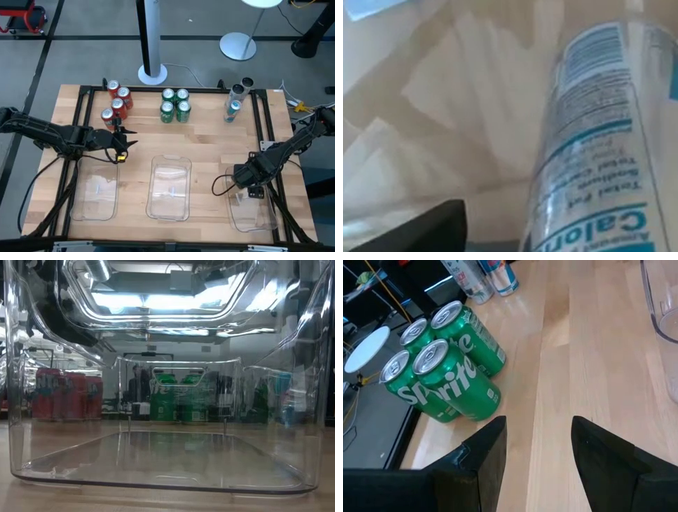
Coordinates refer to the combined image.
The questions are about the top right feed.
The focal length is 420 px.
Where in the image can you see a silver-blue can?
[641,176]

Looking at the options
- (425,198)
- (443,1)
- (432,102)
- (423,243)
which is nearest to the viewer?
(423,243)

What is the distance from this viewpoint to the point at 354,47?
0.180 m

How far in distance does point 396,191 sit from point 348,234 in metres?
0.045

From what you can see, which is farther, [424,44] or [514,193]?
[514,193]

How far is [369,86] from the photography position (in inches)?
7.41

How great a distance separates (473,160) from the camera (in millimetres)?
200

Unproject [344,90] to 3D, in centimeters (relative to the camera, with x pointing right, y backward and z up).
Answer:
(-7.0, -19.1, 1.5)

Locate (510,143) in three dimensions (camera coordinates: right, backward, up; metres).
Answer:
(0.001, -0.193, -0.008)

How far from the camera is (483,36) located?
0.169m

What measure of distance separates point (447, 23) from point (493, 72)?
2.6cm

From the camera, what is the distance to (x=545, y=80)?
0.572 feet

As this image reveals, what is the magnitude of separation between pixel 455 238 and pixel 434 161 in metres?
0.107

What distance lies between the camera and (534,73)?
0.174m

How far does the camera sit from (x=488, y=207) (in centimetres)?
21.4

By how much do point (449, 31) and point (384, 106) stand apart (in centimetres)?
4.7

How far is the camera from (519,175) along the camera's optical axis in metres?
0.201

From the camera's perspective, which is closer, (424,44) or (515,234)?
(424,44)
